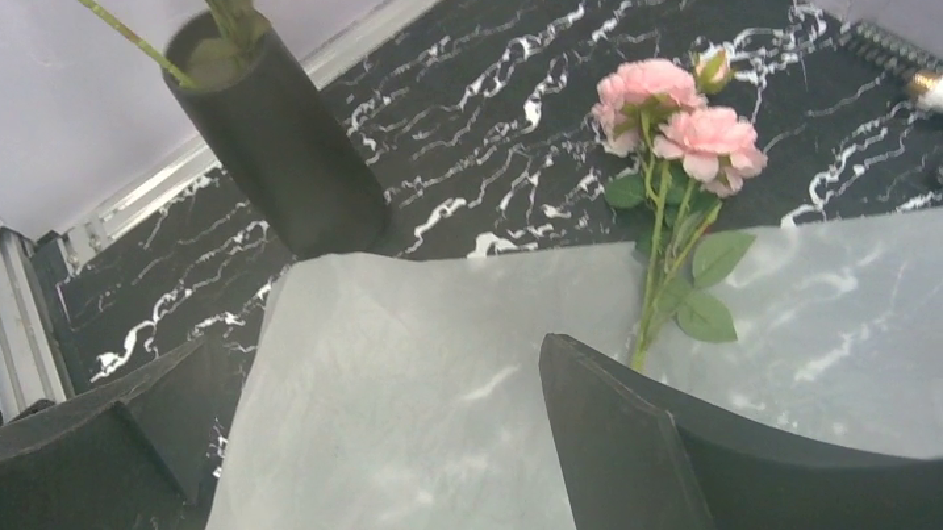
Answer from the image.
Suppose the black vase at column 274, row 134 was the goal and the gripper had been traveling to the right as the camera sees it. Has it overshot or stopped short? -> Overshot
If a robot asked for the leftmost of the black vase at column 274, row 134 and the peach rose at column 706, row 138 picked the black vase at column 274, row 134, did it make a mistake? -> No
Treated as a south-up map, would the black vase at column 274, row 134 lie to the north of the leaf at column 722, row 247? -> No
